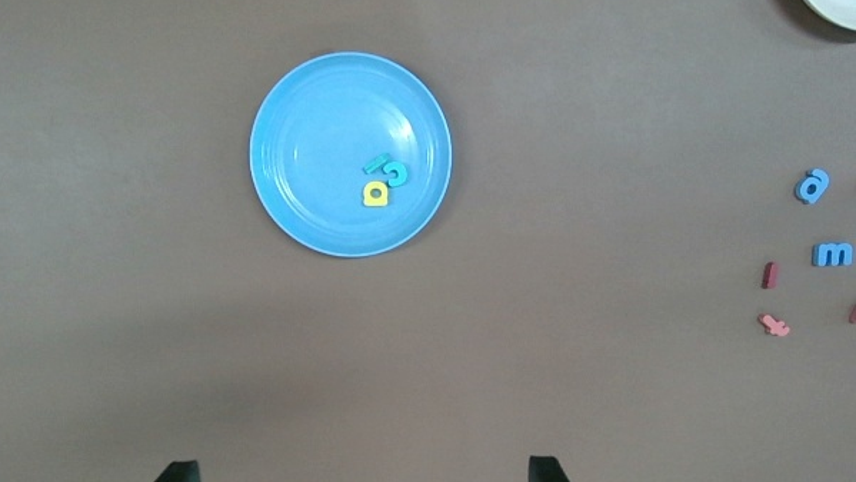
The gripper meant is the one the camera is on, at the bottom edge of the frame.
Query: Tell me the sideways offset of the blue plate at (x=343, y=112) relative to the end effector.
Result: left: 4.9 cm
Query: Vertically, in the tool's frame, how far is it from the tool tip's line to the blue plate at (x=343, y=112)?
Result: up: 17.6 cm
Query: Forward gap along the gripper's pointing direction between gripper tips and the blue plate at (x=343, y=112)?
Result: 40.2 cm
